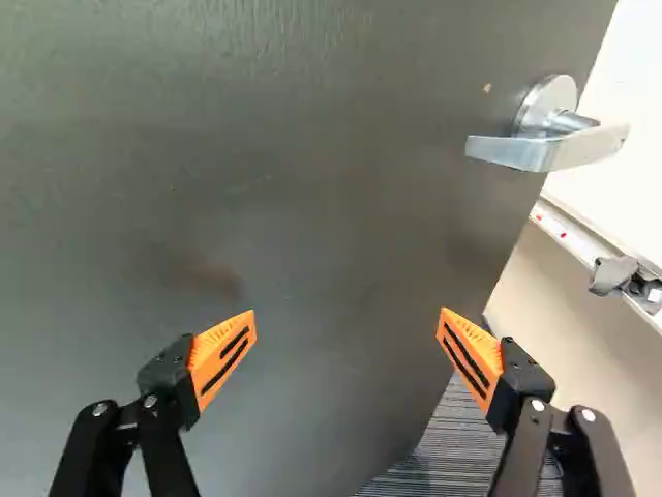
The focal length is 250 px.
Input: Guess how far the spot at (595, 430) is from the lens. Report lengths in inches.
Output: roughly 3.5 in
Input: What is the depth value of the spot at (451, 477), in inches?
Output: roughly 31.5 in
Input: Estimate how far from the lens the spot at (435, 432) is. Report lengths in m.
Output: roughly 0.906 m
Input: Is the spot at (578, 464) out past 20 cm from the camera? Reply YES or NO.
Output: NO
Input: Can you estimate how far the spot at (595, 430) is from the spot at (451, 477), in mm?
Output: roughly 1005 mm
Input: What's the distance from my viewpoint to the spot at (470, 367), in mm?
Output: roughly 138 mm
